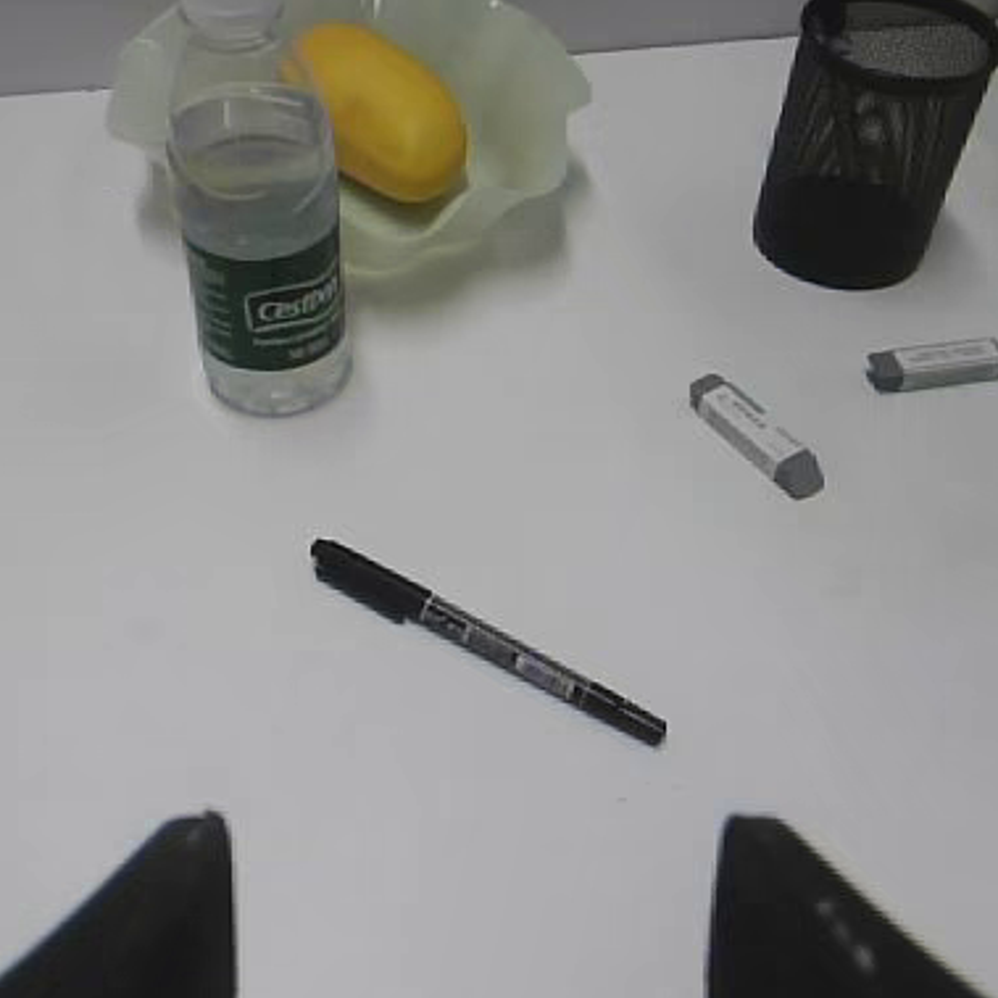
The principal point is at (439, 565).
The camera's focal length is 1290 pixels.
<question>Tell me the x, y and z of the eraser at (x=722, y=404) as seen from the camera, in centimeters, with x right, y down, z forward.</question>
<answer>(11.1, -6.2, 51.2)</answer>
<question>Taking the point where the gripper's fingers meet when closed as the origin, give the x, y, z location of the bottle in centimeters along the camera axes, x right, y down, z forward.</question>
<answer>(-6.4, -15.9, 31.9)</answer>
